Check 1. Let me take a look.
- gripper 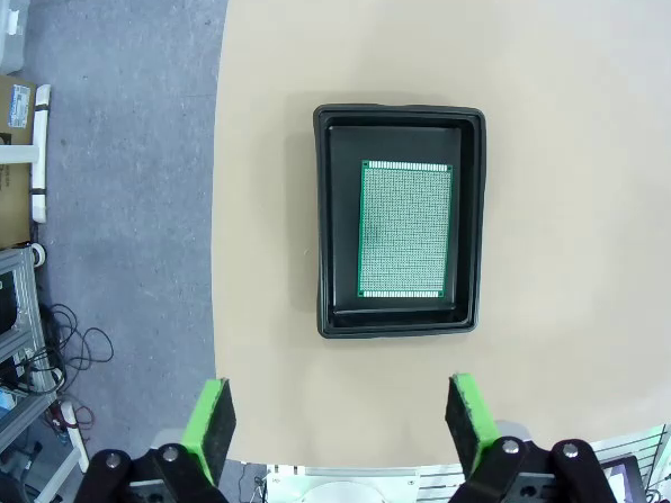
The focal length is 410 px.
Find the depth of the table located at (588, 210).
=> 0.350 m
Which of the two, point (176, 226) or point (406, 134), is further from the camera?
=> Point (176, 226)
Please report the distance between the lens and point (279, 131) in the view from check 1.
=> 0.332 m
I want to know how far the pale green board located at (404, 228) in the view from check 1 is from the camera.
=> 0.348 m
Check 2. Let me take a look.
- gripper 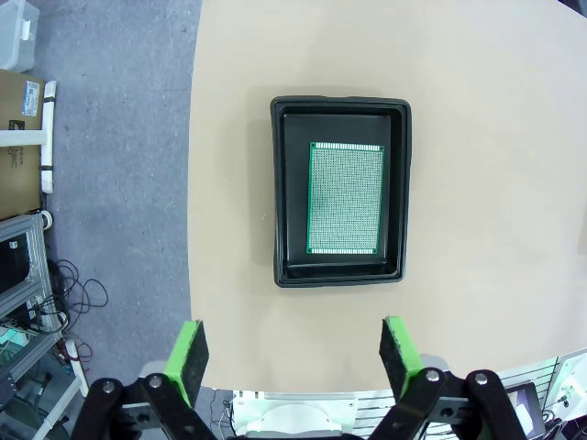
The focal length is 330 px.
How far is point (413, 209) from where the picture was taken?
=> 0.356 m
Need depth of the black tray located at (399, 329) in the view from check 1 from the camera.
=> 0.337 m
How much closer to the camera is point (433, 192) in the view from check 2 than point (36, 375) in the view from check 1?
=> 0.788 m
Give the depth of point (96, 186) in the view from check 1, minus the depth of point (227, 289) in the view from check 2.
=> 0.817 m
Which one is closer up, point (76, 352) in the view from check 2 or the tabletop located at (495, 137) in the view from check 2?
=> The tabletop located at (495, 137) in the view from check 2
